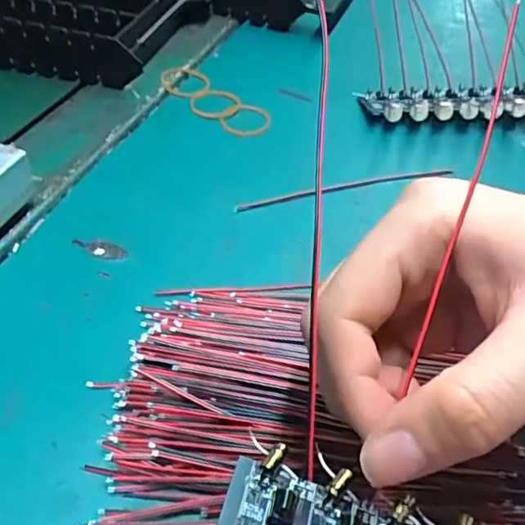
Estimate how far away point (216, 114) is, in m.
0.349
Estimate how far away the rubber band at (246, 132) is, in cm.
34.3
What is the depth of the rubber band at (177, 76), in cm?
36.4
